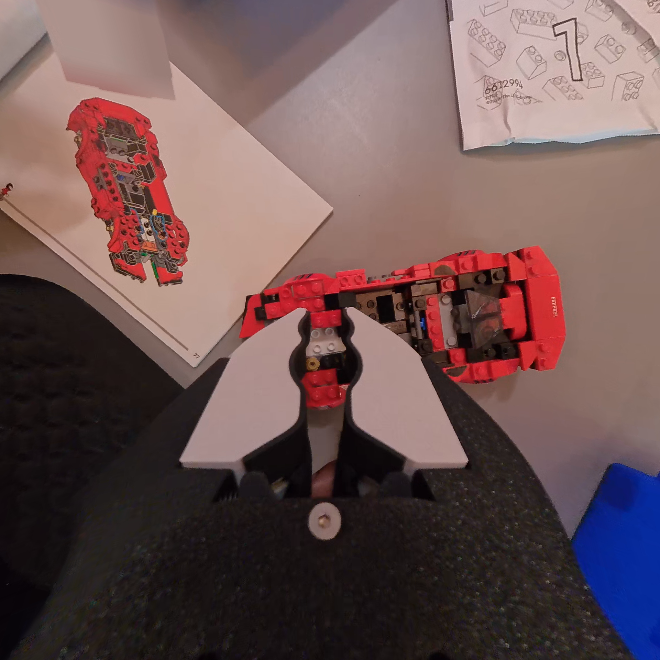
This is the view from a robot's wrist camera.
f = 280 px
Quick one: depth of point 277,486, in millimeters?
163 millimeters
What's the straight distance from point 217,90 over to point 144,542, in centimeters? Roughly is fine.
21 centimeters
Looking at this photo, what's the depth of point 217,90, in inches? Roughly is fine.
6 inches
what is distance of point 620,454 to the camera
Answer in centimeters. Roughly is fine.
18 centimeters
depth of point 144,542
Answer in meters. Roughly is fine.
0.05 meters
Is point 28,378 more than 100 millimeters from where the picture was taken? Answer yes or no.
Yes
